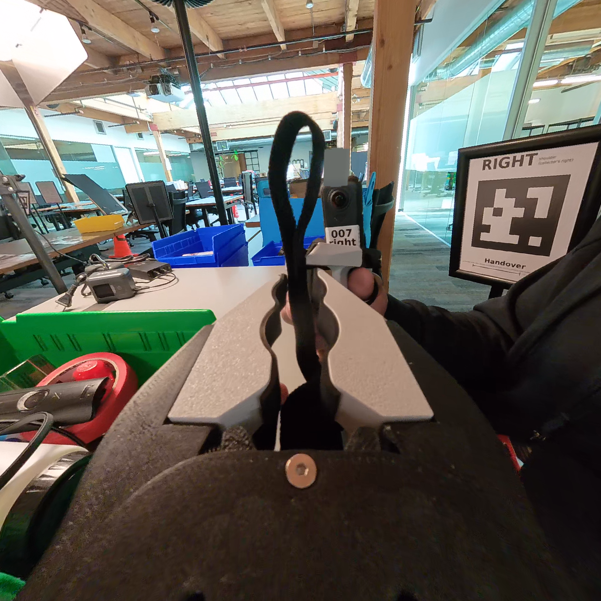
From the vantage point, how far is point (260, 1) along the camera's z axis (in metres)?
3.38

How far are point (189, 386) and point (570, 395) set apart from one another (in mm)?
292

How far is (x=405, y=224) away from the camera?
4684mm

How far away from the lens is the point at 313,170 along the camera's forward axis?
0.13 metres

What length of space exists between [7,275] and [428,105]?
17.944 ft

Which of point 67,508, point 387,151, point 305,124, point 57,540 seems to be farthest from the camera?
point 387,151

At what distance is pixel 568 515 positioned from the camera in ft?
0.56

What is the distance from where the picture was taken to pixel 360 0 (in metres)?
3.70

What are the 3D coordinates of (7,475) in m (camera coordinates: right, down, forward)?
(-0.179, 0.107, 0.154)

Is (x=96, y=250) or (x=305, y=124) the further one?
(x=96, y=250)

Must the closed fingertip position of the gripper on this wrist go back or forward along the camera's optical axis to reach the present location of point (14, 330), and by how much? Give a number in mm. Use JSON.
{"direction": "forward", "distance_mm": 155}

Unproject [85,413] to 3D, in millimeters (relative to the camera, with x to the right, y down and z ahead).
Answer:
(-196, 103, 229)

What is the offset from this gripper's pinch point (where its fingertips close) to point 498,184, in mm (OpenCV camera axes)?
(413, -227, 375)

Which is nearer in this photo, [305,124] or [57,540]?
[57,540]

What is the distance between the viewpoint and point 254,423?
7.1 centimetres

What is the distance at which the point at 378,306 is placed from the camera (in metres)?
0.27

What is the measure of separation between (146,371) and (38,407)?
0.321ft

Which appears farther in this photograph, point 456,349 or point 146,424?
point 456,349

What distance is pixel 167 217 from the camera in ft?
6.66

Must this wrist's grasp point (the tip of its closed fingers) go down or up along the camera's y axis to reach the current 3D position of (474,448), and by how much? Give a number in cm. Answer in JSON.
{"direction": "down", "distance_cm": 5.0}

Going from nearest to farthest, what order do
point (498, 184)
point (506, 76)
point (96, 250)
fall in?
point (498, 184), point (96, 250), point (506, 76)

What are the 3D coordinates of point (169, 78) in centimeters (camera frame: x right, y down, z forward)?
(-226.7, -384.9, 436.4)

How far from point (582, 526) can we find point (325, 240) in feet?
1.00

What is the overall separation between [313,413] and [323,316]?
7.31 inches

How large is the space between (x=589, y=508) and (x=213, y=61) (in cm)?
651.8

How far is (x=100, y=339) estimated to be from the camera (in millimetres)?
303

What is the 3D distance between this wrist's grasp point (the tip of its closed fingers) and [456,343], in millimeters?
281
